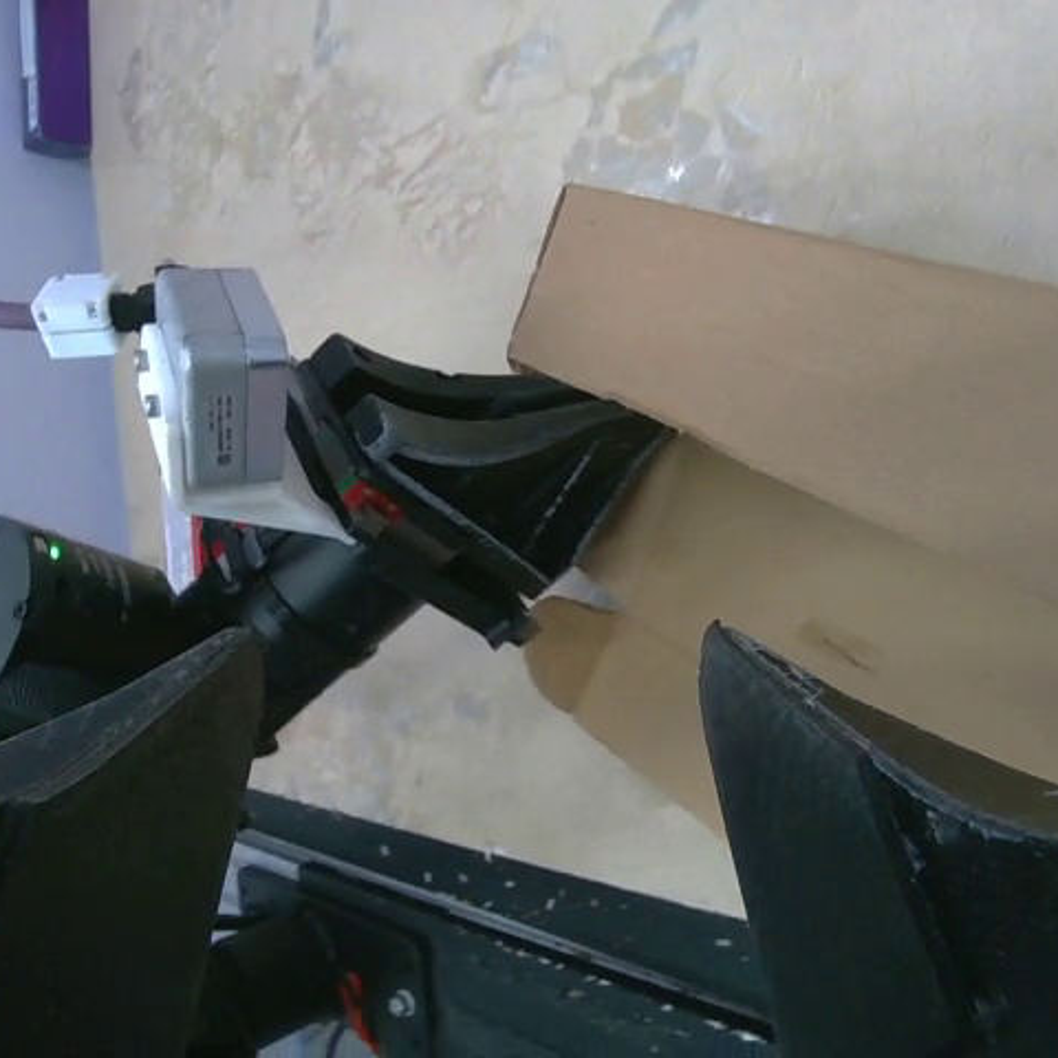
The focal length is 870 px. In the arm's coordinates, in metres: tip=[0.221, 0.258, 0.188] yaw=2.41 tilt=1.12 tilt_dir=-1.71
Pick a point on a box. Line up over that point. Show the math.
Box: pixel (911, 486)
Where the gripper would land: (903, 587)
Offset right in the picture ≈ 0.042 m
Offset up in the picture ≈ 0.028 m
Picture right, in the arm's axes = (cos(yaw), sin(yaw)) = (cos(2.41), sin(2.41)) = (-0.744, 0.668)
Picture up, in the arm's axes = (-sin(yaw), cos(yaw)) = (-0.668, -0.744)
Move = offset right × picture right + offset up × picture up = 0.042 × (-0.744, 0.668) + 0.028 × (-0.668, -0.744) = (-0.050, 0.007) m
New position = tip + move = (0.221, 0.258) + (-0.050, 0.007) = (0.171, 0.265) m
Length of the move = √((-0.050)² + 0.007²) = 0.050 m
Lined up before moving (within 0.02 m)? 0.050 ≥ 0.02, so no
